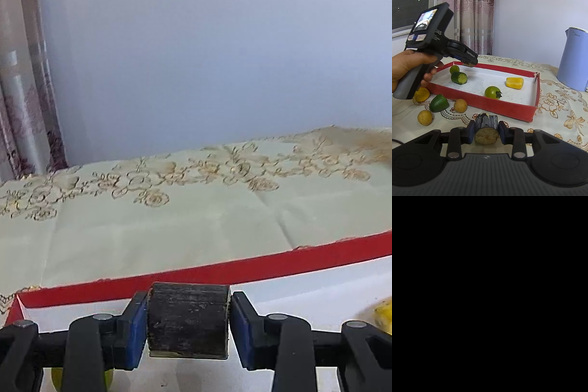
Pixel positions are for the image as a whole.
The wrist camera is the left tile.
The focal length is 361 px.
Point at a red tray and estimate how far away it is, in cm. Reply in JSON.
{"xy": [289, 264], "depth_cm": 23.0}
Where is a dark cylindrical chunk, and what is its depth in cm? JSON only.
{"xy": [187, 312], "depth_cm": 13.5}
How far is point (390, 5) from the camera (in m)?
0.705
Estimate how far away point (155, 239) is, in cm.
31.2
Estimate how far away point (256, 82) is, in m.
0.937
